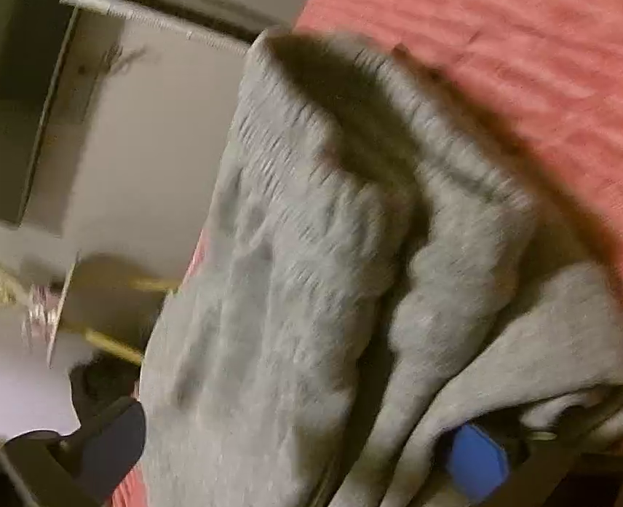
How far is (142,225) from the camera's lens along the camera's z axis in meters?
2.28

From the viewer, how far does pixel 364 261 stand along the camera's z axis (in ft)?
0.45

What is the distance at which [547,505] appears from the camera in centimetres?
7.1

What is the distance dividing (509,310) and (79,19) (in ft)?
6.82

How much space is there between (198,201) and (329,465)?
7.164 feet

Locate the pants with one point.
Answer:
(316,266)

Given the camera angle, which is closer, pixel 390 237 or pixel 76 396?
pixel 390 237

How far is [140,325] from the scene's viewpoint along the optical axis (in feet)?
8.37

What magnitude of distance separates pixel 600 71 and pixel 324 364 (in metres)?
0.14

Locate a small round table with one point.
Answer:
(62, 309)

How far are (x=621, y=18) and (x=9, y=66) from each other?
211.0 cm

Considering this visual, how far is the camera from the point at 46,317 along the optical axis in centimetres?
203.8

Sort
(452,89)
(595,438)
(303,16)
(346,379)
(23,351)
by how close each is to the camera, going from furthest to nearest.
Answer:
(23,351) > (303,16) > (452,89) > (346,379) > (595,438)

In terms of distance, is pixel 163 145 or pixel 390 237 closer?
pixel 390 237

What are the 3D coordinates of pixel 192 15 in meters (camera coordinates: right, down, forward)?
(-0.363, -0.747, 1.541)

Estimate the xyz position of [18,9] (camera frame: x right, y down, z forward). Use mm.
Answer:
(-1054, -913, 1616)

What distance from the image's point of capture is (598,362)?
109 millimetres

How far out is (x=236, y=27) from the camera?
62.59 inches

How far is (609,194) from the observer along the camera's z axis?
14.6 cm
